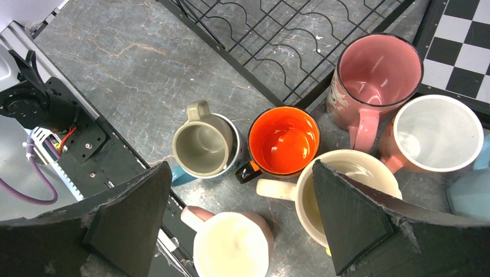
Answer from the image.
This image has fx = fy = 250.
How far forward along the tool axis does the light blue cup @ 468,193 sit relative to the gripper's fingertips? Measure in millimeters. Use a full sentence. Only counting the approach direction, the light blue cup @ 468,193 is forward of the fingertip plane by 43 millimeters.
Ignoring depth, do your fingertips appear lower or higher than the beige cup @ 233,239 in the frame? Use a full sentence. The fingertips are higher in the frame.
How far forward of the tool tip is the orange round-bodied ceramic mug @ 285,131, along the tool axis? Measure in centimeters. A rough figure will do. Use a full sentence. Counting only the direction the gripper points, the orange round-bodied ceramic mug @ 285,131 is ahead of the jaw tips by 17 centimeters.
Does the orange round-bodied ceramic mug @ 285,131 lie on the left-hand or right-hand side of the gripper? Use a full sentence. The orange round-bodied ceramic mug @ 285,131 is positioned to the gripper's right.
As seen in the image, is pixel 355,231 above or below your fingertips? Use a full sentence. Pixel 355,231 appears below the fingertips in the image.
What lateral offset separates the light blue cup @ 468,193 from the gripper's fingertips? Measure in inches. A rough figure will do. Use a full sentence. Compared with the fingertips, the light blue cup @ 468,193 sits off to the side by 10 inches right.
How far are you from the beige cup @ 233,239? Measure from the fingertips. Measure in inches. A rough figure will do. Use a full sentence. The beige cup @ 233,239 sits 6 inches from the gripper's fingertips.
